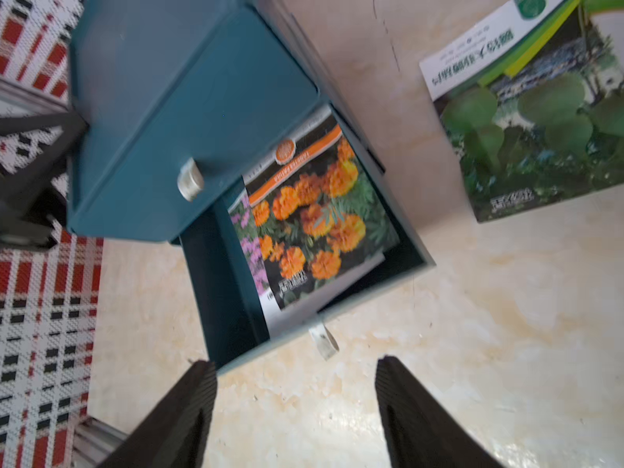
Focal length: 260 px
Input: Relative to the point at (x=166, y=432), how far back does the point at (x=592, y=412) sit? A rough figure will do.
Output: approx. 0.14 m
Input: The point at (x=294, y=410) is how far from the camera? A rough figure will do.
Output: approx. 0.32 m
Input: camera to the point at (x=94, y=372) distance pls
A rough figure will do.
Output: approx. 0.59 m
Input: Which one is farther, camera-wise: the point at (x=221, y=153) or the open drawer @ (x=224, y=283)?
Output: the open drawer @ (x=224, y=283)
Input: Distance of the point at (x=280, y=266) relative to the open drawer @ (x=224, y=283)? A rough figure will do.
Output: approx. 0.07 m
